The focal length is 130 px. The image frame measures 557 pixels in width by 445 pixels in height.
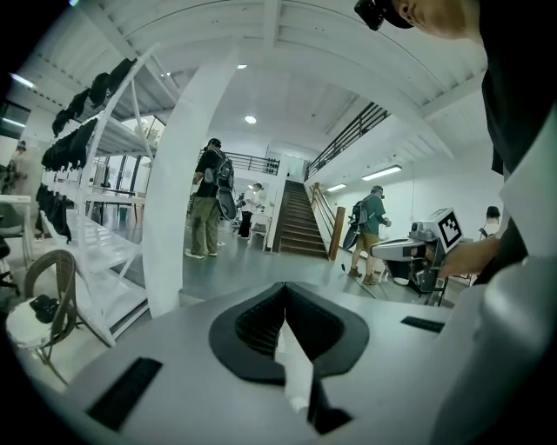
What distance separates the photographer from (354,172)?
343.4 centimetres

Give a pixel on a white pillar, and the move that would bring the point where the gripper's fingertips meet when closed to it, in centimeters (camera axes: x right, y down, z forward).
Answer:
(178, 217), offset (-76.7, -8.3, 74.5)

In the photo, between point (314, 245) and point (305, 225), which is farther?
point (305, 225)

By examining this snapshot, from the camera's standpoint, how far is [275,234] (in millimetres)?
2702

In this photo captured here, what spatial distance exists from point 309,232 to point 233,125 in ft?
20.256

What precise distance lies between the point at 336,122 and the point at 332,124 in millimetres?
292

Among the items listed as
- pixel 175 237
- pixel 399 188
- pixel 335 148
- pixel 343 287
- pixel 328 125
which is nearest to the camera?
pixel 175 237

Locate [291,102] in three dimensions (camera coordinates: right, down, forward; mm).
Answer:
(452, -4661, 4068)

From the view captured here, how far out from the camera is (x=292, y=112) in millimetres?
4638

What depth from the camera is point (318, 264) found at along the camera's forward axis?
7.999 feet

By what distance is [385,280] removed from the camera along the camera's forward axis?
188.4cm

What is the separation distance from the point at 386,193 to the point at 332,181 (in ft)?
6.614

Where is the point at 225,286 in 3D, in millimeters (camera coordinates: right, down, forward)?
(-544, 660, 1207)

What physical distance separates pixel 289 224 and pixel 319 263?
139.2cm

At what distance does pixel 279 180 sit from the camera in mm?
2851

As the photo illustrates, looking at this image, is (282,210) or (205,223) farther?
(282,210)

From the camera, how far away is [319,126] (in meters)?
5.299

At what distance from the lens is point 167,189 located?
706 millimetres
